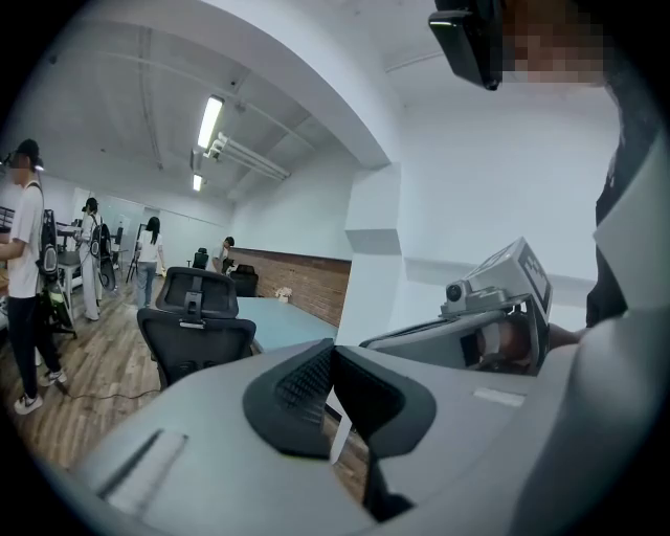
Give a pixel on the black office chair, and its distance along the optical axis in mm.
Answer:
(196, 327), 479 mm

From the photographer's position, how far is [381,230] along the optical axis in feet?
3.45

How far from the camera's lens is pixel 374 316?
3.771 feet

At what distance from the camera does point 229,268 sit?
303.6 cm

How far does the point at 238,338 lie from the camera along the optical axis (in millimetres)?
656

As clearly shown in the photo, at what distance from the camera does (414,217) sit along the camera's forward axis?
114.7 cm

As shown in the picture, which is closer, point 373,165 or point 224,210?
point 373,165

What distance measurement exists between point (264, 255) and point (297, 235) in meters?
1.26

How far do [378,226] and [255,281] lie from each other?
2732 millimetres

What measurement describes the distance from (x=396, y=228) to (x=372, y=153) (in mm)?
607

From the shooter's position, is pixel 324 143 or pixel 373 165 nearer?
pixel 373 165

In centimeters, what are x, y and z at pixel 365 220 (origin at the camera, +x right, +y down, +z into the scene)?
(22.6, -33.1, 114.1)

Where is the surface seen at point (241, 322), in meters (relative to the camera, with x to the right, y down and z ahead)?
(-0.424, 0.263, 0.628)

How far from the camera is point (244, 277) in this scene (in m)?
2.79

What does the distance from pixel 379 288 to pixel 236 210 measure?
595.0 centimetres

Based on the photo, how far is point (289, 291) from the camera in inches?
85.47

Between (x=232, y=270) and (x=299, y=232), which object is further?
(x=232, y=270)

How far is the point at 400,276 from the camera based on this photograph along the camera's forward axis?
1.09 metres
